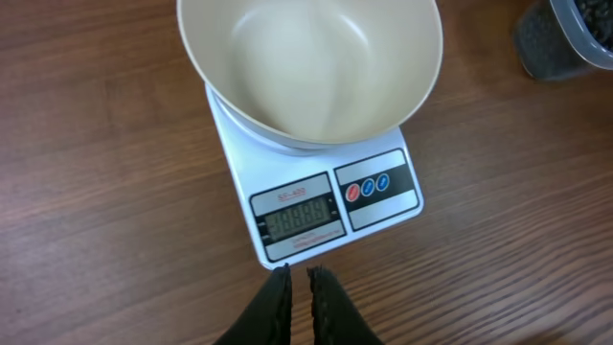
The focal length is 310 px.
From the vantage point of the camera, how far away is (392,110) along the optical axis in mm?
216

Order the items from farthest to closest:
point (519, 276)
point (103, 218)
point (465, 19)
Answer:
point (465, 19) → point (519, 276) → point (103, 218)

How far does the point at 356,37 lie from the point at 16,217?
30.0 cm

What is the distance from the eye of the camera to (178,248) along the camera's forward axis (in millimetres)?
246

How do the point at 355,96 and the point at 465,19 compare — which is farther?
the point at 465,19

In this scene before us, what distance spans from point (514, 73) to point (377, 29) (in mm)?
198

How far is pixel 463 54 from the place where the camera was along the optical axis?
338 millimetres

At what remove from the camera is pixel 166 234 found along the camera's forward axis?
0.247m

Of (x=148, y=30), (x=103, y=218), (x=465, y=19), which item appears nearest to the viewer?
(x=103, y=218)

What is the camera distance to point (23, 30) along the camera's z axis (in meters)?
0.254

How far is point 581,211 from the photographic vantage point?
33.0 cm

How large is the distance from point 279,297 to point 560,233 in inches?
14.45

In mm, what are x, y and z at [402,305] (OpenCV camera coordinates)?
(84, 116, 273)

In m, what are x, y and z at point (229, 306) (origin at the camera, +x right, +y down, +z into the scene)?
(-0.062, 0.105, 0.246)

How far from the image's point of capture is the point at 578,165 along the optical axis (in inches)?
13.39

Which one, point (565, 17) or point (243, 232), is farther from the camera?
point (565, 17)

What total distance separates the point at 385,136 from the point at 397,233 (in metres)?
0.089

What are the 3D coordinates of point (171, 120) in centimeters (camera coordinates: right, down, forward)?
(-11.5, -4.6, 26.4)

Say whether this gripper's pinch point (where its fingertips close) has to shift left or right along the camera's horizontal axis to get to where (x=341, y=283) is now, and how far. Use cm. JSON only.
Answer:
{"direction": "right", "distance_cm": 3.0}

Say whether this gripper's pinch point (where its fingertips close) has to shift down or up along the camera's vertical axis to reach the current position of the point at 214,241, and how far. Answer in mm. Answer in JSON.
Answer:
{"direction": "down", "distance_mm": 21}

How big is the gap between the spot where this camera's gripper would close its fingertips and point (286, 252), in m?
0.154

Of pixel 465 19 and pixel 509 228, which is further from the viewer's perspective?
pixel 465 19

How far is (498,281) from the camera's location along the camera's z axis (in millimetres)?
295

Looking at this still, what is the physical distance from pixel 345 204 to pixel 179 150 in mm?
146

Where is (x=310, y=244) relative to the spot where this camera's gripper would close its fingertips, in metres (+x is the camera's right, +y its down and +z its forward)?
(0.004, 0.023, 0.155)

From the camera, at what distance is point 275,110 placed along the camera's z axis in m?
0.244

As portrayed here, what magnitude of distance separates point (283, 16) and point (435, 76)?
5.29 inches
